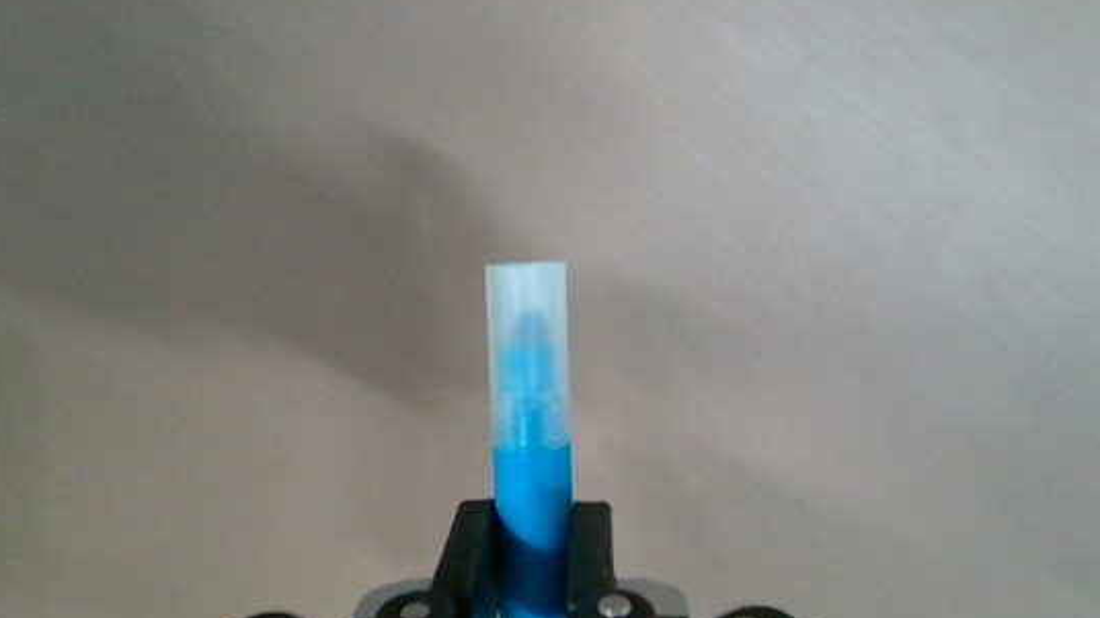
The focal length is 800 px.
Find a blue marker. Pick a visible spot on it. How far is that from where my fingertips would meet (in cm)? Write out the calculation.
Where the fingertips would meet: pixel (533, 545), depth ≈ 16.4 cm
Blue marker: pixel (524, 292), depth ≈ 14.4 cm
Ahead = object depth − fingertip depth = 14.4 − 16.4 = -2.0 cm
Right of the fingertips ≈ 0.0 cm
Down from the fingertips ≈ -5.3 cm
Total distance = √(ahead² + right² + down²) = √((-2.0)² + 0.0² + (-5.3)²) = 5.7 cm
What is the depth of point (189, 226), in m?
0.21
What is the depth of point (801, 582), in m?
0.24
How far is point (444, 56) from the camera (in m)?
0.20
